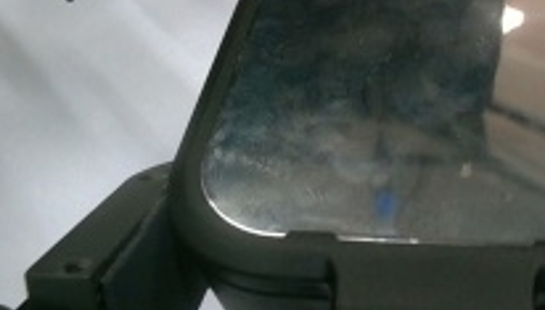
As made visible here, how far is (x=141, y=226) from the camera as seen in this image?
80mm

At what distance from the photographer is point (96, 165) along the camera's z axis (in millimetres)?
214

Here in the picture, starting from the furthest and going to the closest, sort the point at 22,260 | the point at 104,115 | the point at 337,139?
the point at 104,115, the point at 22,260, the point at 337,139

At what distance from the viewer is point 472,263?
62mm

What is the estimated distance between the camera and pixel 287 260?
6.8cm

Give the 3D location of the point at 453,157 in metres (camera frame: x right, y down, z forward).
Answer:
(0.023, 0.000, 0.072)

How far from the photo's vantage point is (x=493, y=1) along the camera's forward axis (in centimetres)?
8.8

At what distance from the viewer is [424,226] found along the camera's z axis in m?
0.066

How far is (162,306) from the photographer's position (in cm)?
8.3

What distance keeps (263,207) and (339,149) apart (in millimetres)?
13

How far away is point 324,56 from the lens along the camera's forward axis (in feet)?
0.285

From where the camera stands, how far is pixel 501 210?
0.066 m

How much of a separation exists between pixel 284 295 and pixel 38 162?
0.172m

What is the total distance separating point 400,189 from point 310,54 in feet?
0.092

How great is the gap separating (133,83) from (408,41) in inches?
6.59

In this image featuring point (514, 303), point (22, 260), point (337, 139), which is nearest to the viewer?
point (514, 303)

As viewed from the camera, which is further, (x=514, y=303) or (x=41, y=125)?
(x=41, y=125)

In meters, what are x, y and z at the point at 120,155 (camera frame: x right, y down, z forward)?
(-0.052, 0.000, 0.214)

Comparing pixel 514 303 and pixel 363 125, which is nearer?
pixel 514 303

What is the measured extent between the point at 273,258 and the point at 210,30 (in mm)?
191

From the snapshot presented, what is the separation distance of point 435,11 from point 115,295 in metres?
0.061

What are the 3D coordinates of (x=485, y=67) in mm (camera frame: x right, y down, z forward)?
(31, -13, 80)

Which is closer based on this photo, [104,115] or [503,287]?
[503,287]
